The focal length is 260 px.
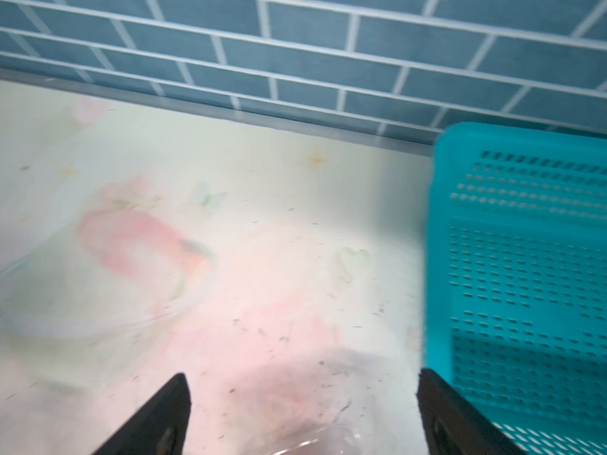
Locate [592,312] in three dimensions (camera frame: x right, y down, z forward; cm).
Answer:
(31.6, 8.7, 28.7)

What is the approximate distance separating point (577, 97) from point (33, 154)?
26.18 inches

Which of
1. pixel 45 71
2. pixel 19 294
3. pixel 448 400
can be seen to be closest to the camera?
pixel 448 400

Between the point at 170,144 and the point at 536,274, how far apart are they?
48.8 cm

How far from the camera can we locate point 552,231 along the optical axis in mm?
311

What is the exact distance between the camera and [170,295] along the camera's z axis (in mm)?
293

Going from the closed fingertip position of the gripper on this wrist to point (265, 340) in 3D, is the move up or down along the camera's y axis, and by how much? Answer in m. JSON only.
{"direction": "down", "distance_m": 0.063}

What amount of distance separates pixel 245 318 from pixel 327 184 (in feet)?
0.614

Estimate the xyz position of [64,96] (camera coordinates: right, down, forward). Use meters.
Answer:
(-0.369, -0.187, 0.388)

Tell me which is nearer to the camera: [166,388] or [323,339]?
[166,388]

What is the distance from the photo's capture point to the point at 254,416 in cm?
25.4

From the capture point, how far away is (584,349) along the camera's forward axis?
0.274 metres

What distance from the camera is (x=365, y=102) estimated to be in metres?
0.348

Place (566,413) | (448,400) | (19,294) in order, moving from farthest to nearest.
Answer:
(19,294) → (566,413) → (448,400)

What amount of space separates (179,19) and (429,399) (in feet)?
1.264

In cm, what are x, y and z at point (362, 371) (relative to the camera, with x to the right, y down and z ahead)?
(6.2, 14.2, 26.9)

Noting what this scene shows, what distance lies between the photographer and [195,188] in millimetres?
340

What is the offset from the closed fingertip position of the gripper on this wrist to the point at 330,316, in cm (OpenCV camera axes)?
(3.2, 4.0, 19.4)

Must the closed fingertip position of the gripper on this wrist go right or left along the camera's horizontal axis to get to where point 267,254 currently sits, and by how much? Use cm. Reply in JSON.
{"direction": "left", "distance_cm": 4.2}

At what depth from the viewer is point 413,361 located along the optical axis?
272mm

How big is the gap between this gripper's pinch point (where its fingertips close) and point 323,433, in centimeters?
21.0

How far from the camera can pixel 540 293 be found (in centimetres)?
29.4

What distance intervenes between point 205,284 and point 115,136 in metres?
0.252

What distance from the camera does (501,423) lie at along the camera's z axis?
0.825 feet

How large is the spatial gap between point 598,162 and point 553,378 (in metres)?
0.200

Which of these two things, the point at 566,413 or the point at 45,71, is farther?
the point at 45,71

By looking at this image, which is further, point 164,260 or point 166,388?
point 164,260
